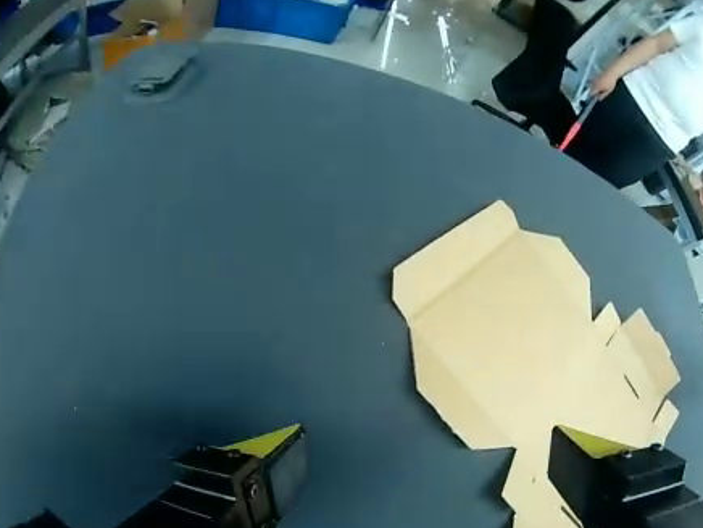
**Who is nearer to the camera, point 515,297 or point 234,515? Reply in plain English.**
It looks like point 234,515 is nearer.

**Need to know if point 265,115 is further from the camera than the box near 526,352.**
Yes.

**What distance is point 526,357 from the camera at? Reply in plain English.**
271 millimetres from the camera.

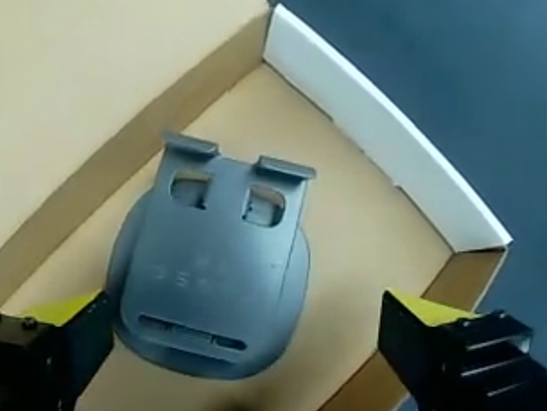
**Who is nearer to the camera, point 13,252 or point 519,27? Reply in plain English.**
It looks like point 13,252 is nearer.

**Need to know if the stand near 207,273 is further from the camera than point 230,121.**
No.

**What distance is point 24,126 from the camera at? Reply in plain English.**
112 millimetres from the camera.

